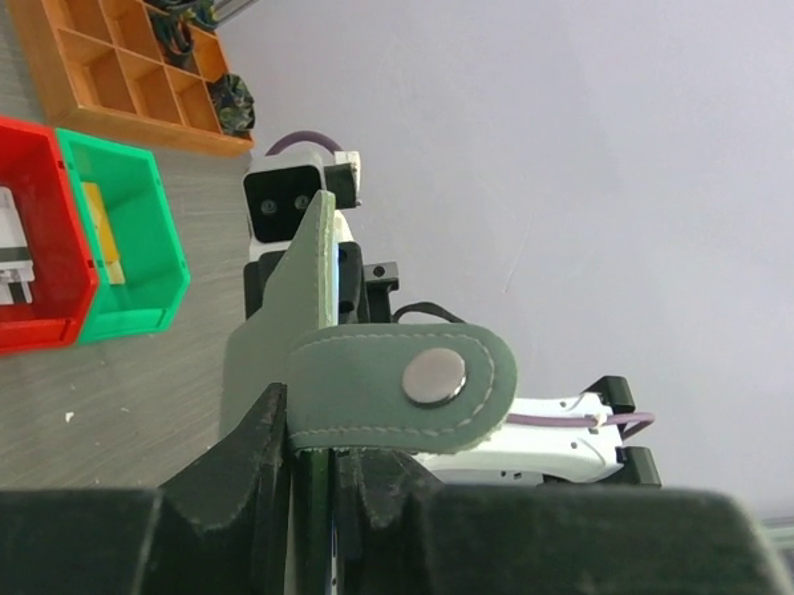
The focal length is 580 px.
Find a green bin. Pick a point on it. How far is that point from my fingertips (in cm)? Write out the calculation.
Where the fingertips would meet: pixel (307, 391), depth ≈ 14.9 cm
Green bin: pixel (104, 166), depth ≈ 56.2 cm
Forward = object depth - fingertip depth = 56.2 - 14.9 = 41.3 cm
Right of the fingertips ≈ -20.6 cm
Down from the fingertips ≈ -17.1 cm
Total distance = sqrt(forward^2 + right^2 + down^2) = sqrt(41.3^2 + (-20.6)^2 + (-17.1)^2) = 49.2 cm
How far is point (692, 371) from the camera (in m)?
0.787
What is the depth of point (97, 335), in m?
0.515
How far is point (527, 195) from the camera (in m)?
0.827
